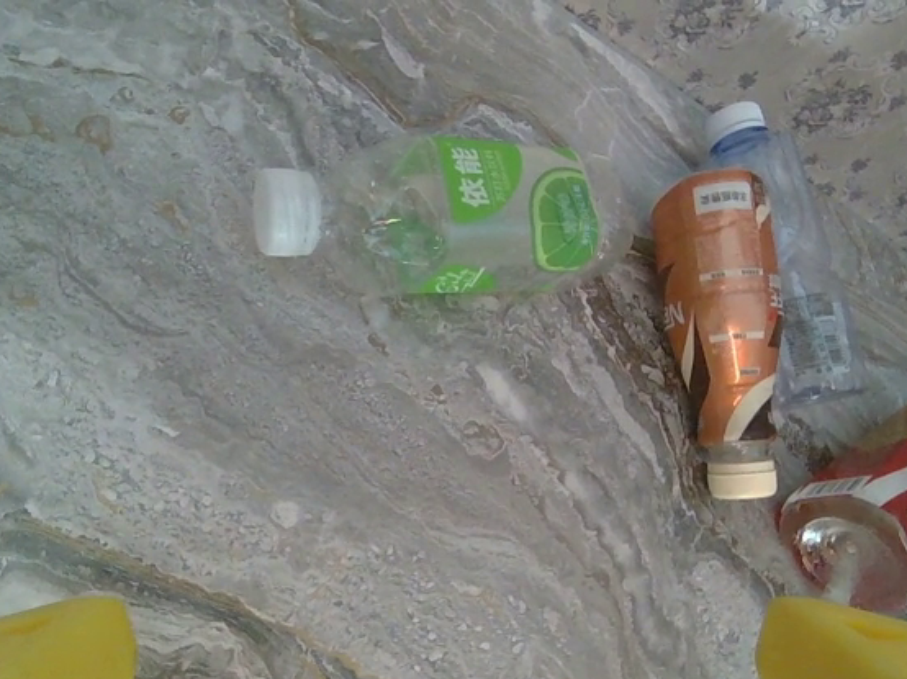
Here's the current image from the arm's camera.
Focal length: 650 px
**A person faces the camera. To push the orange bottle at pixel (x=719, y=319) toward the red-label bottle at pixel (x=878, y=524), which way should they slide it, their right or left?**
left

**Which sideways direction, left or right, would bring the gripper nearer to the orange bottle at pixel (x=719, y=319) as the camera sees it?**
right

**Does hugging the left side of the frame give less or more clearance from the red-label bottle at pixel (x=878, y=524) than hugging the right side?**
more

